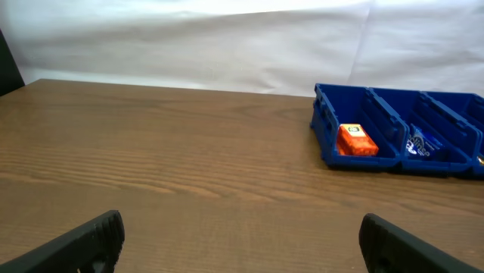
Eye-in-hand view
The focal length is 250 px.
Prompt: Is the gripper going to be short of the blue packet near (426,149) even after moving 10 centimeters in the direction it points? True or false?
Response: true

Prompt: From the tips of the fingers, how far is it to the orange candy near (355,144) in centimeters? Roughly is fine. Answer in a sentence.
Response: From the end effector fingertips to the orange candy near (355,144) it is 32 centimeters.

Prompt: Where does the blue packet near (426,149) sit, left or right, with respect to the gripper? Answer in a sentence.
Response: In this image, the blue packet near (426,149) sits on the gripper's right.

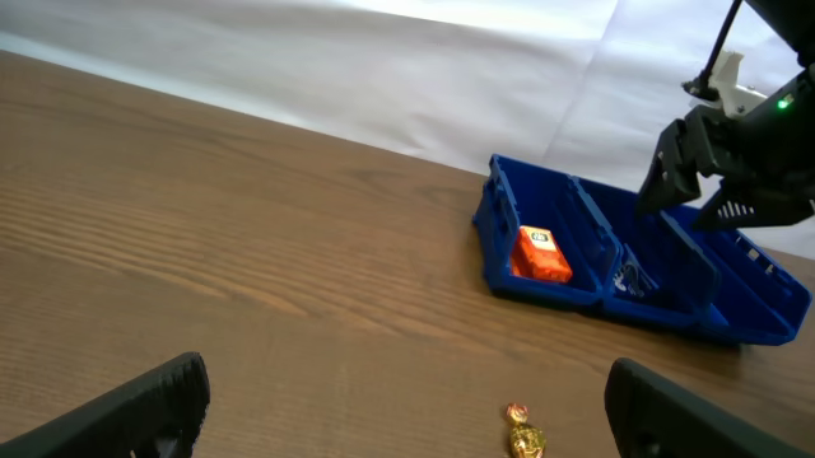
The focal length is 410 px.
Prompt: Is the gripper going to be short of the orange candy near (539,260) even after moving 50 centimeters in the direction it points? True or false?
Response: false

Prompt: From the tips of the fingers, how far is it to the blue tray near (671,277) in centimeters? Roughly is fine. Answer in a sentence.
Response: From the end effector fingertips to the blue tray near (671,277) it is 43 centimeters.

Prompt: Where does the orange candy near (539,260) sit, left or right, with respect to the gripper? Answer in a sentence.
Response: In this image, the orange candy near (539,260) sits on the gripper's right.

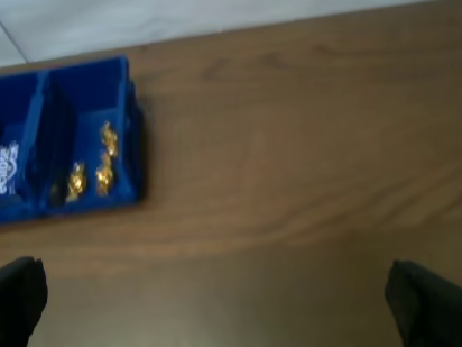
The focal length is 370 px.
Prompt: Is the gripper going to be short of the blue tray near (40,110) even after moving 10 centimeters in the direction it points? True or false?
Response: true

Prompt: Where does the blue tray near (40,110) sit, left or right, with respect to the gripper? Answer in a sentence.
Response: In this image, the blue tray near (40,110) sits on the gripper's left.

